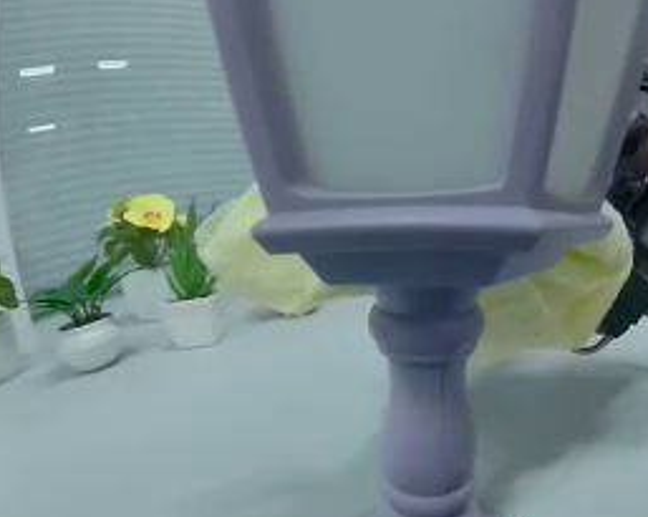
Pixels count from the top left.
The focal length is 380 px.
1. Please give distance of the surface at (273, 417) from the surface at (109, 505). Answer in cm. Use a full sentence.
The estimated distance from the surface at (109, 505) to the surface at (273, 417) is 10.0 cm.
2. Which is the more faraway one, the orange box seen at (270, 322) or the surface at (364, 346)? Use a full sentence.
No orange box in view, so I can't say.
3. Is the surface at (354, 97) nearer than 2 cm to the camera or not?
no
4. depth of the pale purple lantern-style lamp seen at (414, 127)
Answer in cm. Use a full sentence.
Looking through the camera, the pale purple lantern-style lamp seen at (414, 127) is about 4.9 cm away.
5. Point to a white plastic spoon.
I can't see the white plastic spoon here.
